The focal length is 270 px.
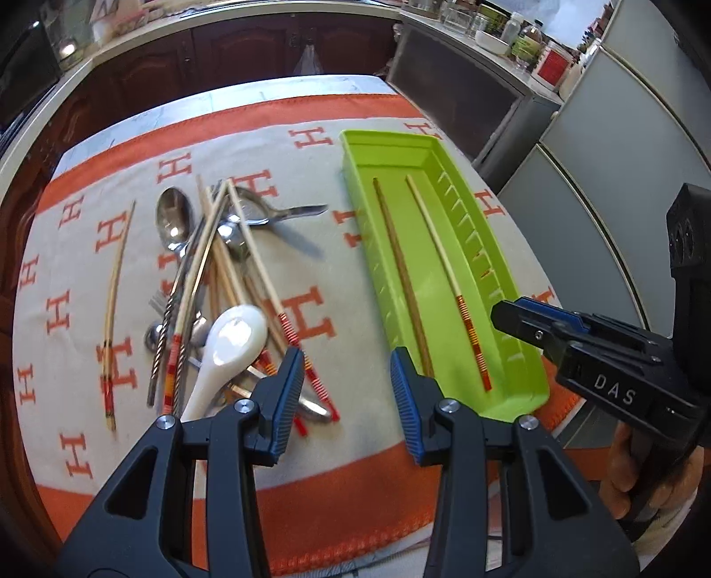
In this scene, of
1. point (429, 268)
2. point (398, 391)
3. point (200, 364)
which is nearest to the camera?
point (398, 391)

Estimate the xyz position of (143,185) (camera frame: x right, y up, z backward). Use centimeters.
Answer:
(-24.3, 11.0, -24.2)

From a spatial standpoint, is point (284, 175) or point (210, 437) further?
point (284, 175)

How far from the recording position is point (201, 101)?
33.8 centimetres

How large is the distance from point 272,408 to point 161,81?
3.345 ft

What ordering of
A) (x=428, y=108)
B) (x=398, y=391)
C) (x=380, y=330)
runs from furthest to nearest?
(x=428, y=108) → (x=380, y=330) → (x=398, y=391)

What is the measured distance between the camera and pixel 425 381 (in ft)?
0.31

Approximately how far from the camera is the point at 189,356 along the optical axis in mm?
180

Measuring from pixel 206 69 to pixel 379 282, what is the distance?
93.4 cm

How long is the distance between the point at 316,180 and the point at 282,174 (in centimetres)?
3.8

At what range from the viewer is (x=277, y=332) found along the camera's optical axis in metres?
0.20

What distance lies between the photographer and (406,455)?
0.569 feet

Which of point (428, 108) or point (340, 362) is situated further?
point (428, 108)

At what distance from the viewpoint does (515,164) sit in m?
0.61

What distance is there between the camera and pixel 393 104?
1.263 feet

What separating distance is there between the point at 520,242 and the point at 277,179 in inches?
11.61

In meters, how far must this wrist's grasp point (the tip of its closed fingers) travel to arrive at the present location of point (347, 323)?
0.08

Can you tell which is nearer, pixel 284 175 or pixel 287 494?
pixel 287 494

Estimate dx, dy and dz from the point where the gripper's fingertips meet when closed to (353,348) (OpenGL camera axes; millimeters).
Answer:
(4, -19, -76)

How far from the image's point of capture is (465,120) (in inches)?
25.55

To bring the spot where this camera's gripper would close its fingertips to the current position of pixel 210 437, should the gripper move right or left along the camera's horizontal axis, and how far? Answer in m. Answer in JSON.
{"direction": "left", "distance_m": 0.039}

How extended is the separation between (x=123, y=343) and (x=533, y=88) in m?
0.84

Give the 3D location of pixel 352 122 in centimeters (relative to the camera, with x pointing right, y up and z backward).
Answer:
(0.5, 21.9, -33.9)

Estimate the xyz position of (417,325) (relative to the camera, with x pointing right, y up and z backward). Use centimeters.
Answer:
(5.7, -3.8, -21.8)

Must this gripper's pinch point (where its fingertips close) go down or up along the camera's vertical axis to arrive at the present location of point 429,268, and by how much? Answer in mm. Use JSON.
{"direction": "up", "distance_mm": 45}

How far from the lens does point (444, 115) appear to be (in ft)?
2.34

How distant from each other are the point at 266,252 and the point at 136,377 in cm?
16.0
